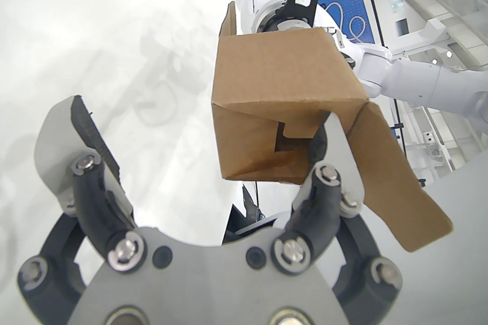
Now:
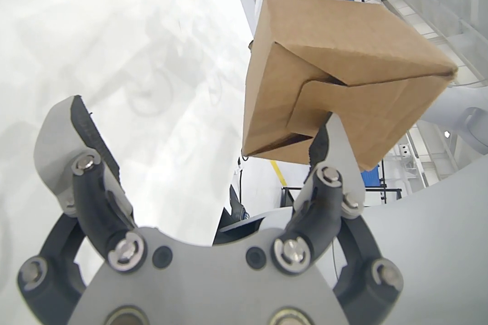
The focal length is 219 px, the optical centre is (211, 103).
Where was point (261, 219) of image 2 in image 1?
[274, 220]
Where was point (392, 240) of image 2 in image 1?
hidden
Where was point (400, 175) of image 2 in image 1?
[426, 163]
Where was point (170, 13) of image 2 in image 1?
[163, 25]
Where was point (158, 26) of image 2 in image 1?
[152, 39]
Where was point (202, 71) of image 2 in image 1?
[200, 77]
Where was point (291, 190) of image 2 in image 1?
hidden
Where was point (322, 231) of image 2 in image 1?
on the gripper
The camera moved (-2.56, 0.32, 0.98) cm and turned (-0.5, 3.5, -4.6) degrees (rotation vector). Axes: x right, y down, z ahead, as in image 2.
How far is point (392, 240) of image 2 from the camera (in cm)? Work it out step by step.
In image 1: hidden, so can't triangulate
Depth ≈ 33.4 cm
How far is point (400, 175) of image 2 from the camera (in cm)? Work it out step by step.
In image 1: (426, 163)
Lens distortion: too large to triangulate
Depth ≈ 440.6 cm
